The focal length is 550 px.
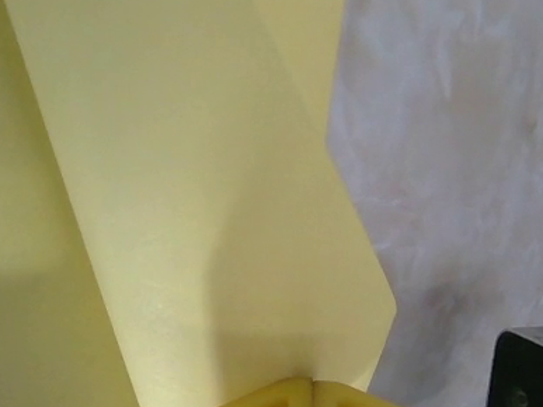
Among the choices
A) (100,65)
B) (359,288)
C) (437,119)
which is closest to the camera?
(100,65)

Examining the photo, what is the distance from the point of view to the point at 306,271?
93 mm

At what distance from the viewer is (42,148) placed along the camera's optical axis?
8.0cm

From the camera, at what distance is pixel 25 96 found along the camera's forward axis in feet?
0.255

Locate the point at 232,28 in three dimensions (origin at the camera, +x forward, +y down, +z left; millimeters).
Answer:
(81, -26, 6)

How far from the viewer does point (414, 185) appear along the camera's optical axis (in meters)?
0.163

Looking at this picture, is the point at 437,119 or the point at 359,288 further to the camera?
the point at 437,119

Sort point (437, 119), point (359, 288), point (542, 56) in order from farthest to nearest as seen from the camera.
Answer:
1. point (542, 56)
2. point (437, 119)
3. point (359, 288)

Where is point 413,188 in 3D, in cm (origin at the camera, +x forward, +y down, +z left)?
(16.3, -0.4, -4.2)

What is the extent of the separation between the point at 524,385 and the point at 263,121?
12.8 cm

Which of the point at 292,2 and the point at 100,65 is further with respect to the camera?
the point at 292,2

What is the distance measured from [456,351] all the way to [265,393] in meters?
0.155

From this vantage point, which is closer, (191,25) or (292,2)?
(191,25)

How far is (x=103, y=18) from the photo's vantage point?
2.95 inches

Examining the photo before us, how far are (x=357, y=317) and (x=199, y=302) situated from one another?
3.2 centimetres

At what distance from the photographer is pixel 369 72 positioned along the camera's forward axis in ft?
0.445

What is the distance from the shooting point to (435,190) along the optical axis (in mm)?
174

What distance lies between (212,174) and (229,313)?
0.023 m

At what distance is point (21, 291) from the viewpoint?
84 mm

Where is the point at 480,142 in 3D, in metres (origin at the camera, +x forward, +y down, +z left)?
(0.192, -0.022, -0.074)

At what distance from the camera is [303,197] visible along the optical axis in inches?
3.60

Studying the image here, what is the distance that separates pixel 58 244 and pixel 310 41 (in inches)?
2.35
